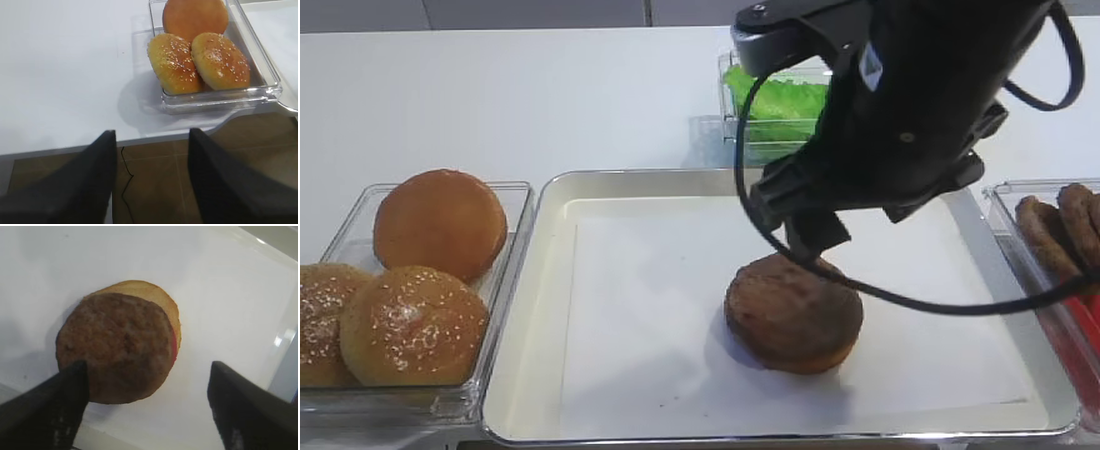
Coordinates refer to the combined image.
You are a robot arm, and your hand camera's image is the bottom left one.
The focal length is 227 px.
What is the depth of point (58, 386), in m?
0.088
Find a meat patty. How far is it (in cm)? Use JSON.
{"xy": [116, 347], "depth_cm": 17.1}
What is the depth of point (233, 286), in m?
0.219
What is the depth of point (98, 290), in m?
0.193
